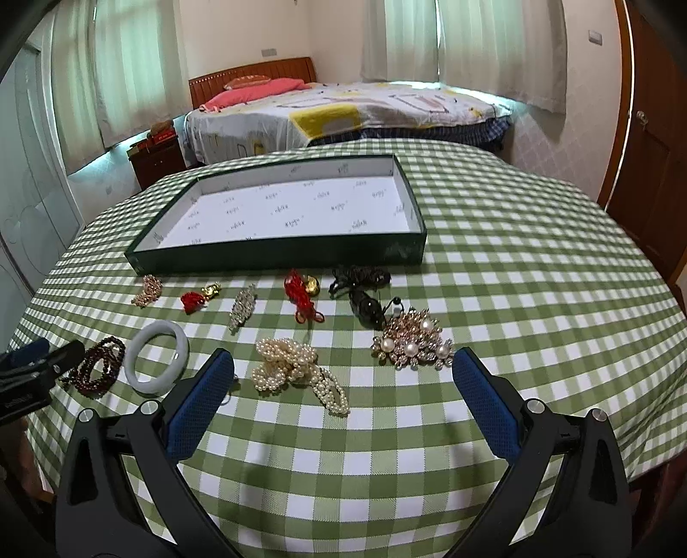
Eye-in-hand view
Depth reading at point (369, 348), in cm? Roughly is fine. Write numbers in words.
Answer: Eighteen centimetres.
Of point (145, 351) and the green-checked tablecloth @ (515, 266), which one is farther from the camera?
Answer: The green-checked tablecloth @ (515, 266).
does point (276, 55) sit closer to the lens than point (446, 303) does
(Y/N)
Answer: N.
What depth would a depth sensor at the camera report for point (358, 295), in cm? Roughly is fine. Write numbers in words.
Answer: Twenty centimetres.
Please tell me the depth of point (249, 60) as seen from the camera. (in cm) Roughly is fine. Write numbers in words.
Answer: One hundred ninety centimetres.
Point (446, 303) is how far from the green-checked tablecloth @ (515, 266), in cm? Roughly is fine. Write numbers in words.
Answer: Ten centimetres.
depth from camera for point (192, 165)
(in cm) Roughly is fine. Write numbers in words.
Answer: Two hundred eight centimetres.
